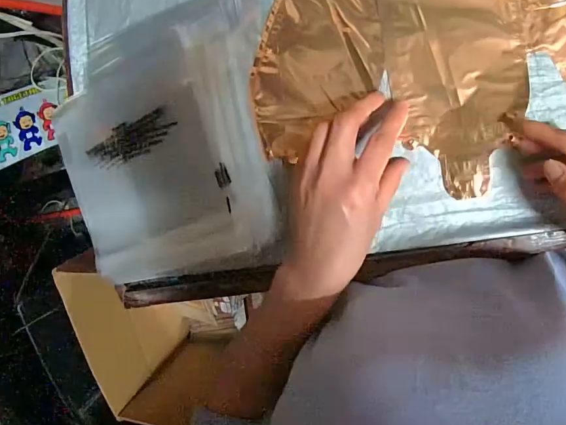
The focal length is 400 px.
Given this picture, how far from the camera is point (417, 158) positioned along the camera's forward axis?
13.35 inches

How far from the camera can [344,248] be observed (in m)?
0.296

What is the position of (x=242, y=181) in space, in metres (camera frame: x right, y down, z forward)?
(-0.037, -0.028, 0.370)

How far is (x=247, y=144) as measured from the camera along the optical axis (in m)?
0.368

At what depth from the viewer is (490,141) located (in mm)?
313

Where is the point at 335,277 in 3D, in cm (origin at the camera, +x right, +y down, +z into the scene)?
(4.0, 5.1, 30.8)

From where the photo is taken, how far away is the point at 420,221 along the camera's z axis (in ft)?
1.149

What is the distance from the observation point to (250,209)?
1.234 ft

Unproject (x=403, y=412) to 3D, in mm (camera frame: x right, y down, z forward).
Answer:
(64, 115, 202)

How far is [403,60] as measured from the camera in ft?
1.062

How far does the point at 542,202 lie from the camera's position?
0.309 m

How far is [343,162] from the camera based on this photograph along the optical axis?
11.42 inches
